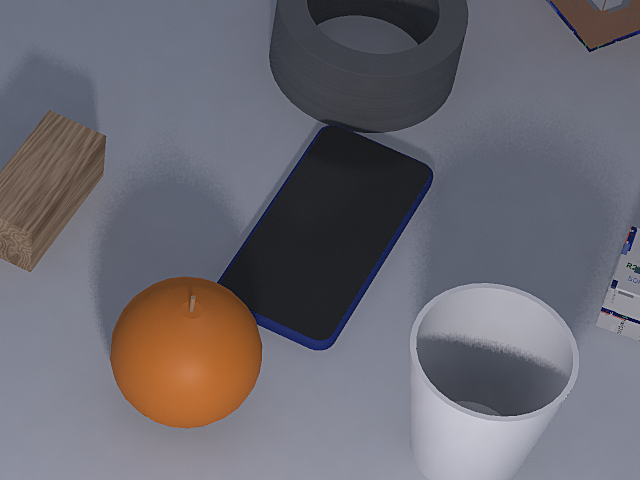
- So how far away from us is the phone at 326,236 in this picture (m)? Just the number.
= 1.32
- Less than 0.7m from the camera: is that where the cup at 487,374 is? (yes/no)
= no
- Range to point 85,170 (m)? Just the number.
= 1.30
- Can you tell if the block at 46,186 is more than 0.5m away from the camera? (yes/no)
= yes
